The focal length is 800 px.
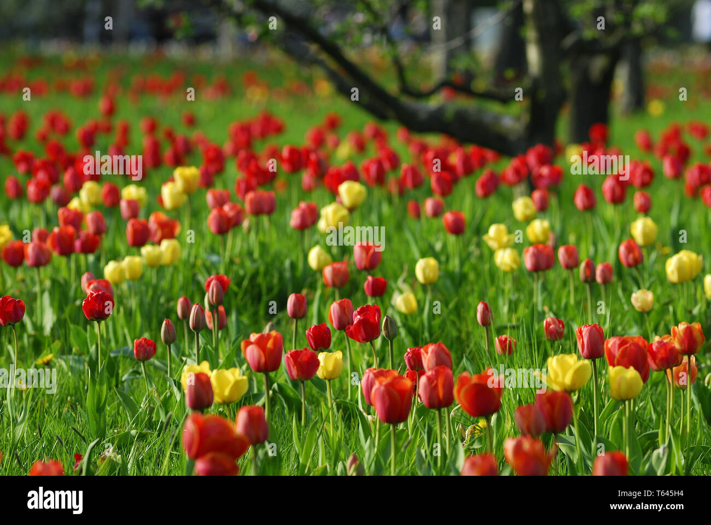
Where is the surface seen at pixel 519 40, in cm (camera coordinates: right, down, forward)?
(383, -518, 1869)

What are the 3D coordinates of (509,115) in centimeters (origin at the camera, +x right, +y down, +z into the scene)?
(119, -114, 618)

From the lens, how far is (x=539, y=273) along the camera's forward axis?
142 inches

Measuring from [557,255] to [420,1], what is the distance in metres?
2.24

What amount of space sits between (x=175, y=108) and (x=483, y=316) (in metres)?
9.99

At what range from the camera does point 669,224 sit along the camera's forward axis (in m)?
4.91

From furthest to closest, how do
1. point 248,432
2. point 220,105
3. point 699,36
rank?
point 699,36
point 220,105
point 248,432

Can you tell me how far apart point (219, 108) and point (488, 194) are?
8.71 meters

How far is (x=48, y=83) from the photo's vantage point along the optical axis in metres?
14.9

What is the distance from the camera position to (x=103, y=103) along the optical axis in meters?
7.85

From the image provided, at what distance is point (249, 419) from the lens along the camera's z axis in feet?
5.50

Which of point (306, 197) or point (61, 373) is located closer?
point (61, 373)

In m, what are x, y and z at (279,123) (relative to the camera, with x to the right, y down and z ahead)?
(-0.67, -1.22, 7.05)

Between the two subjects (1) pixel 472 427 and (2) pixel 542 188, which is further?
(2) pixel 542 188

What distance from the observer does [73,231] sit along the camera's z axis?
3.33 meters

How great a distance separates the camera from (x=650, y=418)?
244 cm

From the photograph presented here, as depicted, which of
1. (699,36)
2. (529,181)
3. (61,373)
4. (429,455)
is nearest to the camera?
(429,455)

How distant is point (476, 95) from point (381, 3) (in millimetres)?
953

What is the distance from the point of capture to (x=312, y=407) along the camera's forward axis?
2.56 metres

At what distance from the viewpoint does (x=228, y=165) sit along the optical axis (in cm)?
714

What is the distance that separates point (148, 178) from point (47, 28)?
24743mm

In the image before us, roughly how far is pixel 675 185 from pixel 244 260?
3903 millimetres
